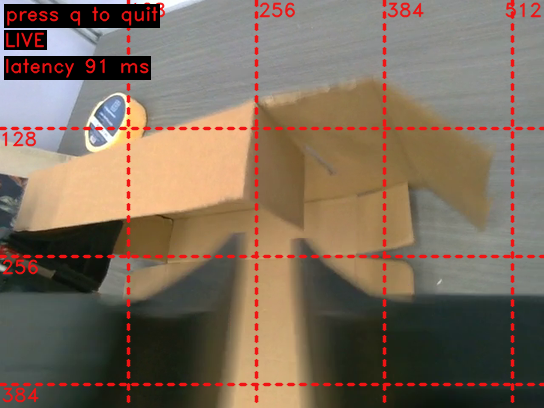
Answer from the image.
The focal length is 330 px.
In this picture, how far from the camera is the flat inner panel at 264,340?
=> 337 millimeters
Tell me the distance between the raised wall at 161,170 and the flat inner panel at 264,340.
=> 216 millimeters
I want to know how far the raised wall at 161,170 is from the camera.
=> 205 millimeters
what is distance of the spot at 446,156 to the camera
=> 209 millimeters
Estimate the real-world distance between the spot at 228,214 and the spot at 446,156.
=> 261 millimeters
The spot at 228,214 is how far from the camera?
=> 407 millimeters
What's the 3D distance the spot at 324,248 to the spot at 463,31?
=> 252 millimeters
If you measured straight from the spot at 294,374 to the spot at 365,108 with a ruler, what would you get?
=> 254 millimeters
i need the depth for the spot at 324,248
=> 332 millimeters
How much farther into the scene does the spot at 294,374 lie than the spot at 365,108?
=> 135 millimeters
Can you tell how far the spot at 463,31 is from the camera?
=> 321 millimeters
